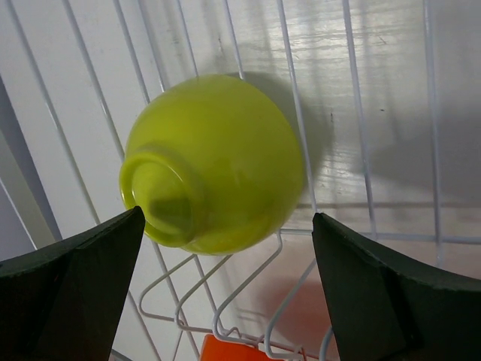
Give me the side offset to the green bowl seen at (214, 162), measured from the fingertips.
Left: 0.5 cm

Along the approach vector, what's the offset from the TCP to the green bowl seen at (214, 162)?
1.1 cm

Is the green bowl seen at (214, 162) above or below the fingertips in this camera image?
Above

